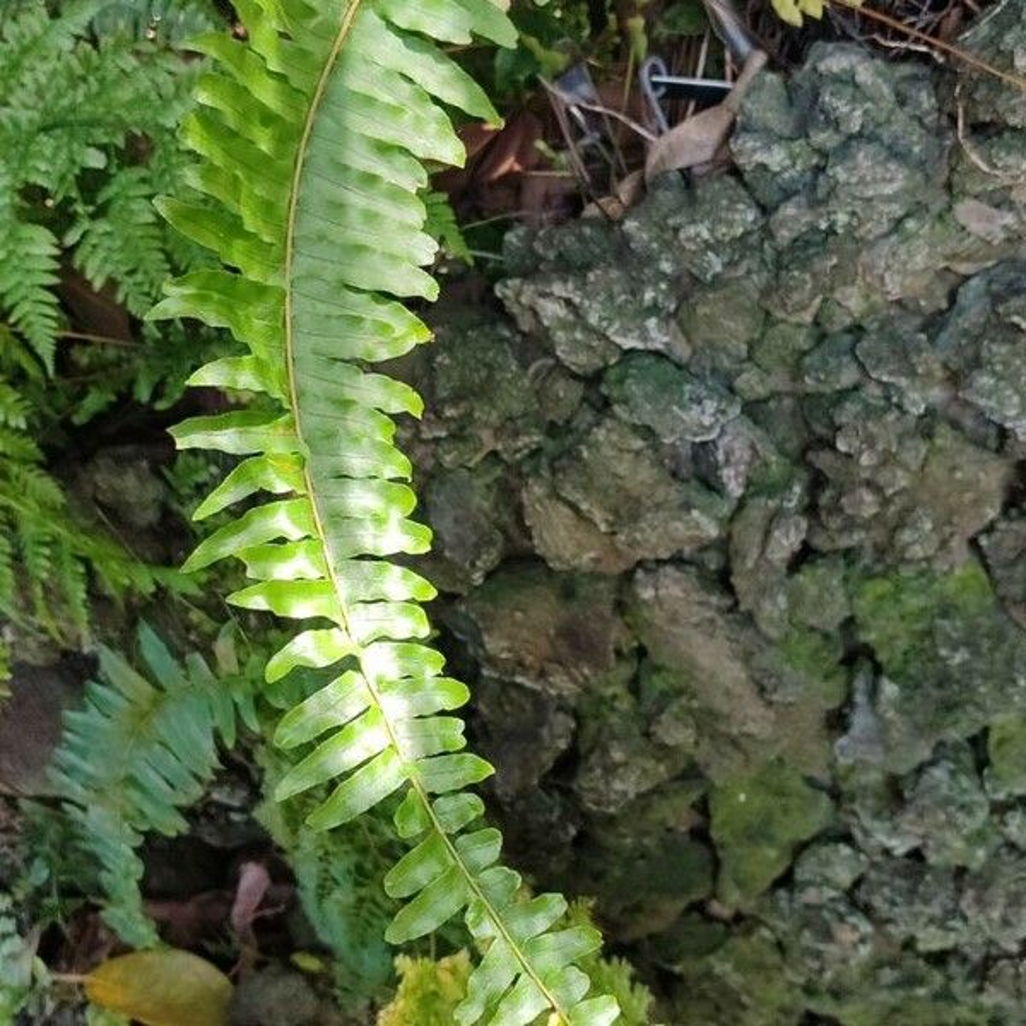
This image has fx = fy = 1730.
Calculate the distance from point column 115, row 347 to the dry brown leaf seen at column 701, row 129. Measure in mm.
Taking depth into account, point column 115, row 347 and the dry brown leaf seen at column 701, row 129 are 315 mm apart.
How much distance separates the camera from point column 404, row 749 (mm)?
Seen from the camera, point column 404, row 749 lies at a depth of 707 mm.
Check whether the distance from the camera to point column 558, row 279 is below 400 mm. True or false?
False
